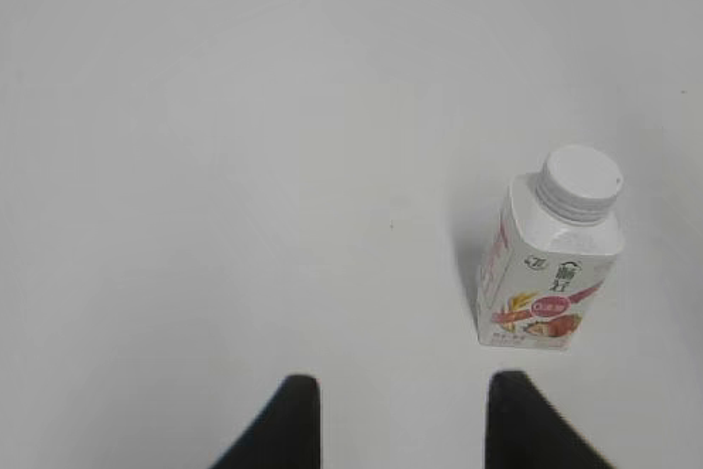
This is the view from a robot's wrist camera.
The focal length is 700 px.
Q: What's the grasp width for the bottle?
A: 6.1cm
Q: How far away does the bottle sit from the point where this was shot?
A: 35.8cm
